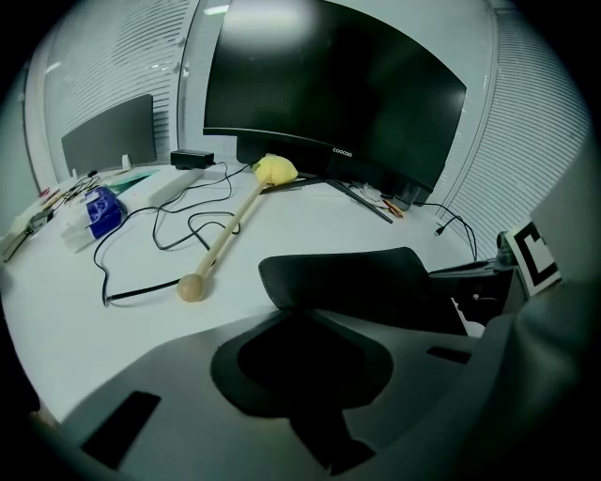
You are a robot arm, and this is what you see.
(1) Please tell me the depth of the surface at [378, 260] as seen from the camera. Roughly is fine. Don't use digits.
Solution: eighteen centimetres
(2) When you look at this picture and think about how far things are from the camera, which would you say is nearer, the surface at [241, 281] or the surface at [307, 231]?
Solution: the surface at [241, 281]
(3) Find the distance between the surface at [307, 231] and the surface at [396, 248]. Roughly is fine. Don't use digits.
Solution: seventeen centimetres
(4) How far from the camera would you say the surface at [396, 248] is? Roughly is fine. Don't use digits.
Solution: twenty-two centimetres
